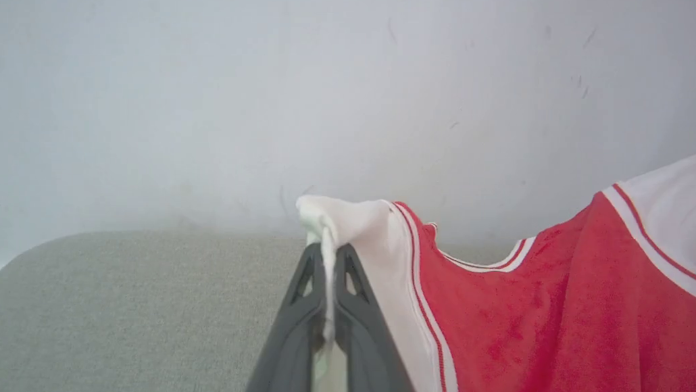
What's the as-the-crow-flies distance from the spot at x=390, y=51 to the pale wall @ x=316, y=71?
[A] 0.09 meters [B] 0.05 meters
[A] 0.09 meters

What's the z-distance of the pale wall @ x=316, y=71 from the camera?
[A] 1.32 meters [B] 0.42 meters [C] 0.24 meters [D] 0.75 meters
[B] 0.42 meters

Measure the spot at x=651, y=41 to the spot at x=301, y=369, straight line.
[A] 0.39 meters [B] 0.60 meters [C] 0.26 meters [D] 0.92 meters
[B] 0.60 meters

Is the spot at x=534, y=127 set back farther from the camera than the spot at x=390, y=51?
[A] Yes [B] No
[A] Yes

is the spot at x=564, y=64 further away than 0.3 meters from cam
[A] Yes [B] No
[A] Yes

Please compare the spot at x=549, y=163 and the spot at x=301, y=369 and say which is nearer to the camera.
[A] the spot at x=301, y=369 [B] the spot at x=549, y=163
[A] the spot at x=301, y=369

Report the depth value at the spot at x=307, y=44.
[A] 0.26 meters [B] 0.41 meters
[B] 0.41 meters

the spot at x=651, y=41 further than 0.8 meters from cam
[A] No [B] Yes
[A] No

